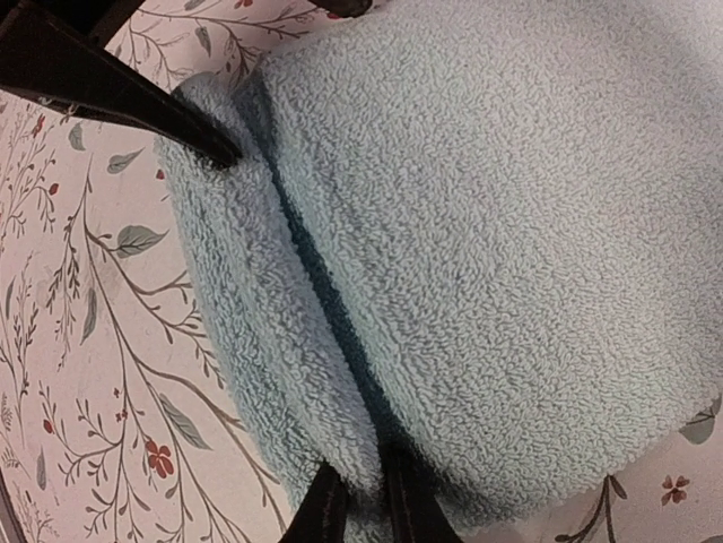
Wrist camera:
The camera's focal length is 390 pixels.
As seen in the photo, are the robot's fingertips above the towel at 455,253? no
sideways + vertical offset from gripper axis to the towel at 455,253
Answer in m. 0.022 meters to the right, then 0.051 meters up
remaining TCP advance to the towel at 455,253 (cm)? 2.4 centimeters
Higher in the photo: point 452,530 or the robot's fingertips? the robot's fingertips
